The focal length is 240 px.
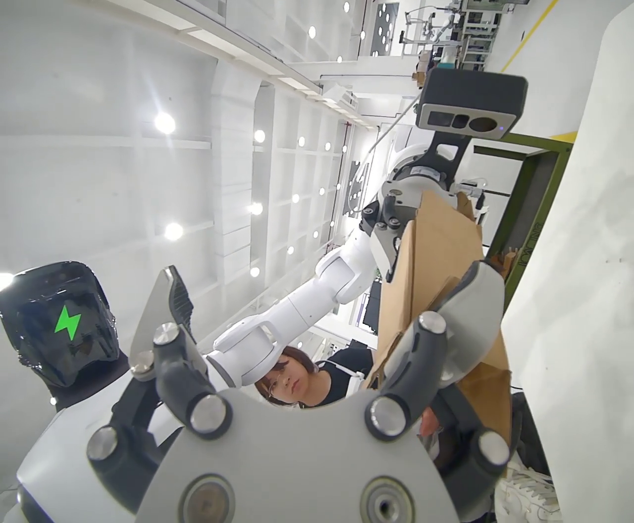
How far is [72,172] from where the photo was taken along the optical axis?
8.837ft

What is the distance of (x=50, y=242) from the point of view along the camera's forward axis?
8.850 ft

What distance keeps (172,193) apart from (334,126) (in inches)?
173.45

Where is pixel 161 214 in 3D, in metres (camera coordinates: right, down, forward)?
(-2.234, -0.616, 3.605)

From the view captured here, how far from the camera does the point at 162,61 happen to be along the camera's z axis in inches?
120.20

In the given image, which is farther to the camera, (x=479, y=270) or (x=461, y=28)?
(x=461, y=28)

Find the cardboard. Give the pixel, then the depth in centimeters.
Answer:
(436, 248), 13.8 centimeters

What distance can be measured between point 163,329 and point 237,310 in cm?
532.7

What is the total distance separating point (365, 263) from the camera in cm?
45.1

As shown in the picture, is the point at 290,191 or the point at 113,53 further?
the point at 290,191

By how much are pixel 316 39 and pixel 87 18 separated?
3.752 metres

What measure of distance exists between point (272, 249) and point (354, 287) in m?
5.048

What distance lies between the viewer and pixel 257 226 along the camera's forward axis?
4.896 m

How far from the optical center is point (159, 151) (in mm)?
3353

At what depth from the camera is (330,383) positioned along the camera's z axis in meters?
0.781

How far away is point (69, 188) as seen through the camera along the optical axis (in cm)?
271.5

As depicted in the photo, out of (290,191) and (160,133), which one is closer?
(160,133)

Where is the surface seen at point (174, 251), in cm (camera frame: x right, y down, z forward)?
(-218.1, -4.6, 389.3)
